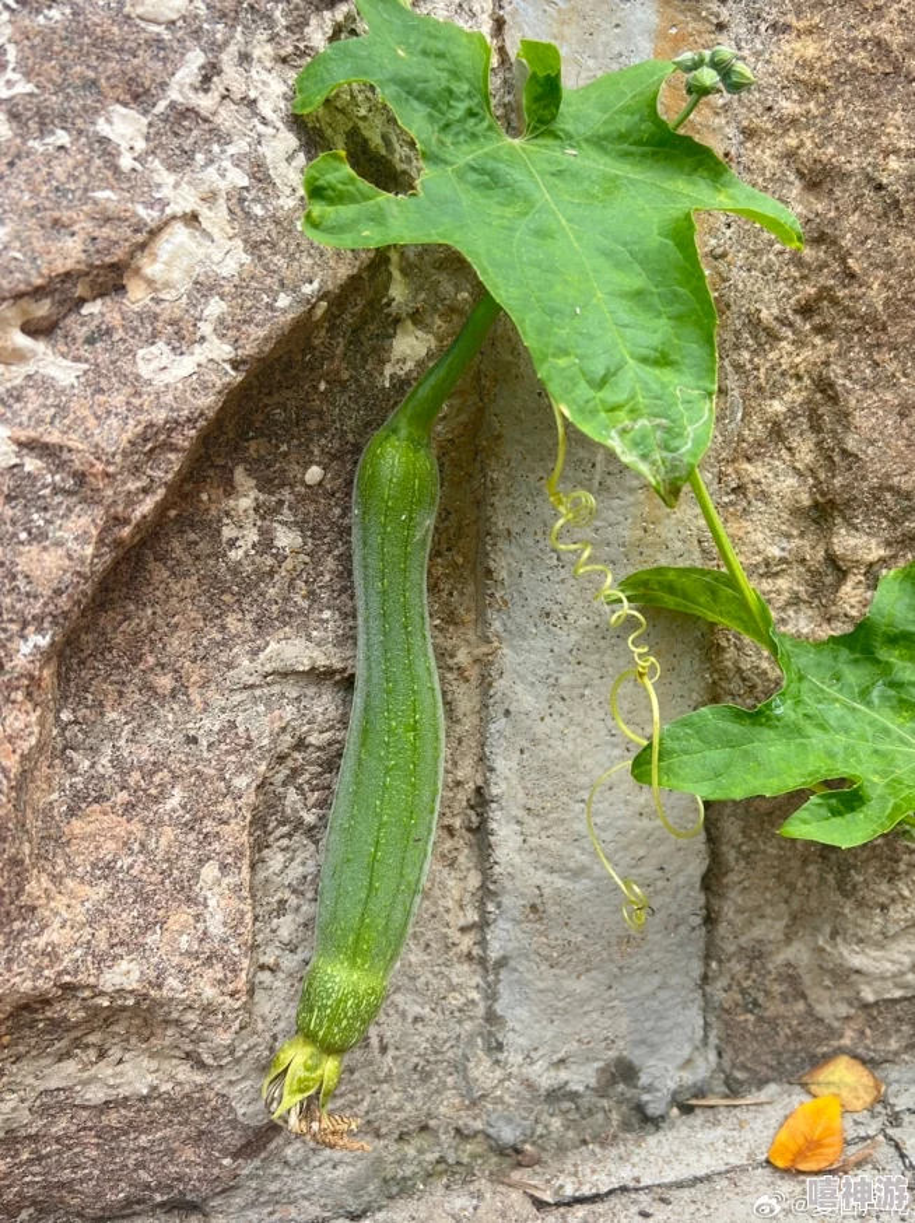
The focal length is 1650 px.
Q1. Is the long ridged gourd further back in the scene than the fallen leaf fragment at 845,1083? (yes/no)
A1. no

Q2. How far is the spot at pixel 46,577 from where the picture was taken? Report lengths in millimetres. Leave out the unit.
A2. 515

Q3. How far is the curled tendril at 640,672 away from the fallen leaf fragment at 845,1083? Report lengths in millimetres. Leave out the unit.
A3. 196

Q4. Report the depth value at the small green leaf at 700,598. Report lengths in millimetres. Leave out the unit.
A4. 592

Q5. What's the distance between the spot at pixel 466,732 and the small green leaf at 700,598? Report lengths in millimetres. Leave out the unit.
A5. 101

Q6. The flower bud cluster: more than 1000 millimetres from the lens or not? (yes/no)
A6. no

Q7. What's the depth of the spot at pixel 346,407 in this frame? Report lengths in millimetres. Leave out the unit.
A7. 577

